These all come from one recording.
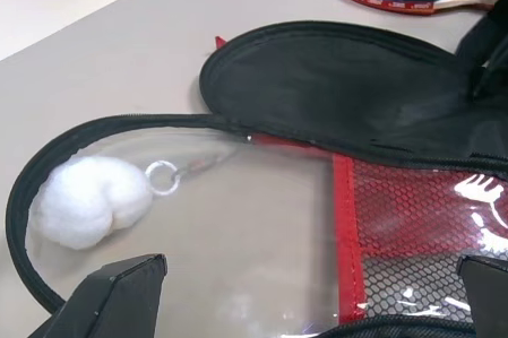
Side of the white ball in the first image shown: left.
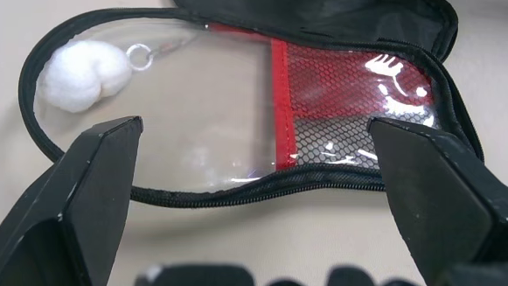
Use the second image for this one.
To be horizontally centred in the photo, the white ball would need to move right.
